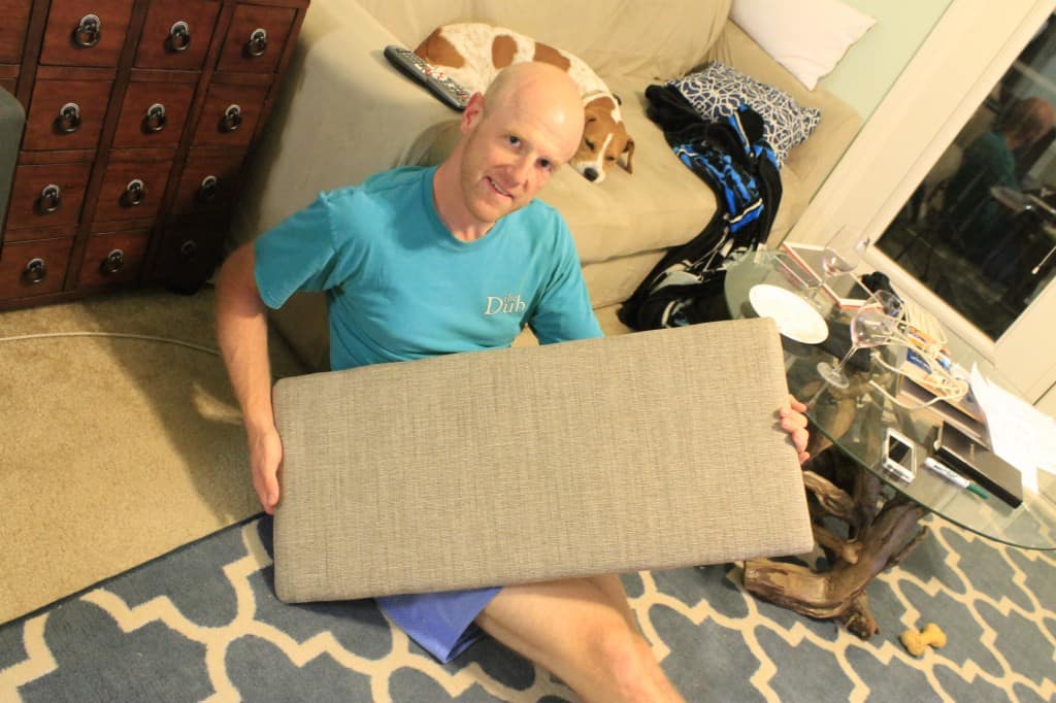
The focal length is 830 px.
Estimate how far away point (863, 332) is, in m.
1.94
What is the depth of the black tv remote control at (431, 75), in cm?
169.2
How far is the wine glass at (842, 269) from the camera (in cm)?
235.2
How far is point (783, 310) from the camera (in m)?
2.11
